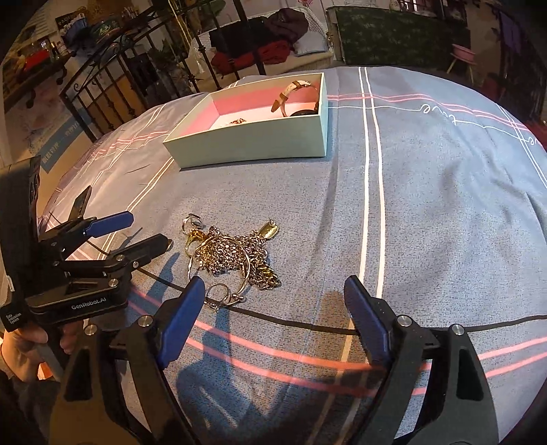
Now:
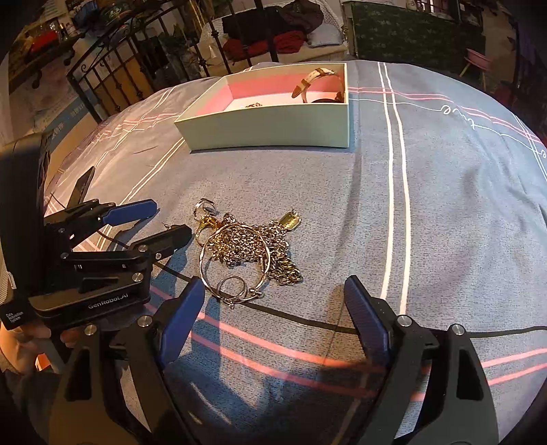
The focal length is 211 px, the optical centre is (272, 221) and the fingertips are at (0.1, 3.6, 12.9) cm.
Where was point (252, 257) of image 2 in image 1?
[235, 265]
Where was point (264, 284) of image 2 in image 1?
[245, 289]
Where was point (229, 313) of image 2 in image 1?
[215, 316]
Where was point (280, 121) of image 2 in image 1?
[261, 135]
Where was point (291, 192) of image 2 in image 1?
[270, 204]
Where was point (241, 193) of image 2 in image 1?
[225, 207]
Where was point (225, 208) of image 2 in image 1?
[211, 222]
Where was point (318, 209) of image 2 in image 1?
[295, 218]
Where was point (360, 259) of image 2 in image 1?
[335, 263]
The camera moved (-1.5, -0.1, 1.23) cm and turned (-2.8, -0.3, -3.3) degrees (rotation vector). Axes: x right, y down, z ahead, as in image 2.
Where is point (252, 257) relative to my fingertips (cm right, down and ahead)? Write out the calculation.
Match in image 1: (235, 265)
Lens distortion: small
Without the rotation = (235, 265) rotated by (2.8, 0.3, 3.3) degrees = (234, 252)
Shift in x = 234 - 252 = -18 px
Pixels from centre = 234 - 272 = -38 px
Depth = (focal length * move right - pixels from centre * move ahead) / shift = (211 * (-1.5) - (-38) * 1.23) / (-18) = (-316.5 - (-46.74)) / (-18) = -269.76 / (-18) = 15.0 cm
Right of the camera = (x - centre x) * depth / focal length = (252 - 272) * 15.0 / 211 = -1.4 cm
Down from the camera = (y - centre y) * depth / focal length = (257 - 221) * 15.0 / 211 = 2.6 cm
Offset = (right, down, depth) - fingertips = (-1.4, 2.6, 15.0) - (0.1, 3.6, 12.9) = (-1.5, -1.0, 2.1) cm
Is that point where the fingertips would close? no
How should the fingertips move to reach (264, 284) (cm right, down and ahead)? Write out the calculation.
Match in image 1: (245, 289)
Lens distortion: small
Without the rotation = (245, 289) rotated by (2.8, 0.3, 3.3) degrees = (243, 276)
Shift in x = 243 - 264 = -21 px
Pixels from centre = 243 - 272 = -29 px
Depth = (focal length * move right - pixels from centre * move ahead) / shift = (211 * (-1.5) - (-29) * 1.23) / (-21) = (-316.5 - (-35.67)) / (-21) = -280.83 / (-21) = 13.4 cm
Right of the camera ~ -0.6 cm
Down from the camera ~ 4.1 cm
Offset = (right, down, depth) - fingertips = (-0.6, 4.1, 13.4) - (0.1, 3.6, 12.9) = (-0.7, 0.5, 0.5) cm
Is that point where the fingertips would close? yes
